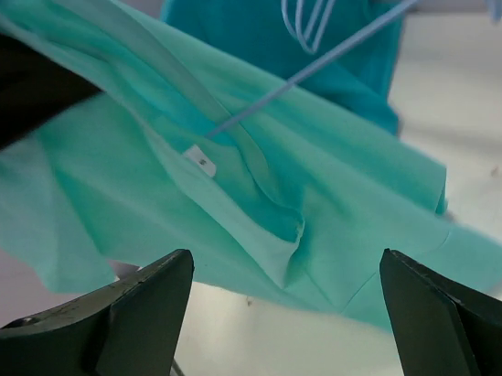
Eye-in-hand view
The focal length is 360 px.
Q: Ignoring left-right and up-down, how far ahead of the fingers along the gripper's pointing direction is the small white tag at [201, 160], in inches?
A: Approximately 3.9 inches.
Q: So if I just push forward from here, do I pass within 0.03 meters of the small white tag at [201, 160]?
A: No.
